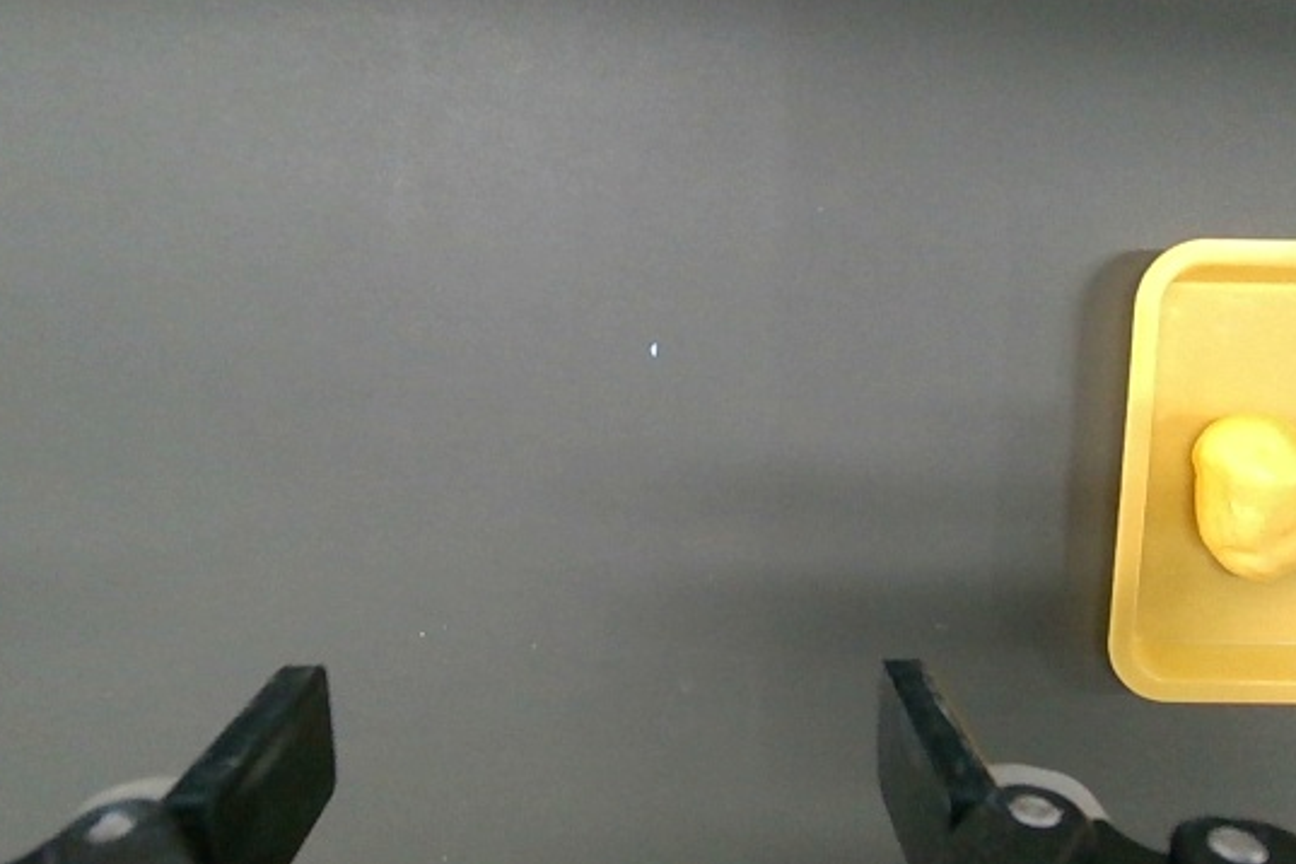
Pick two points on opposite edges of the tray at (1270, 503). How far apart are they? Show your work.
True span: about 26.7 cm
Edges: (1270, 242), (1270, 701)
Span in pixels = 701 - 242 = 459 px
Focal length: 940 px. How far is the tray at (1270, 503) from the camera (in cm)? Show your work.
Distance from the camera = focal length * true span / span in pixels = 940 * 26.7 / 459 = 54.7 cm
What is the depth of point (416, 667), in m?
0.57
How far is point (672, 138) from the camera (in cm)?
53.2
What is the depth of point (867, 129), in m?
0.53
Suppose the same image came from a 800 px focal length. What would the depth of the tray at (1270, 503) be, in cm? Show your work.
Distance from the camera = focal length * true span / span in pixels = 800 * 26.7 / 459 = 46.5 cm
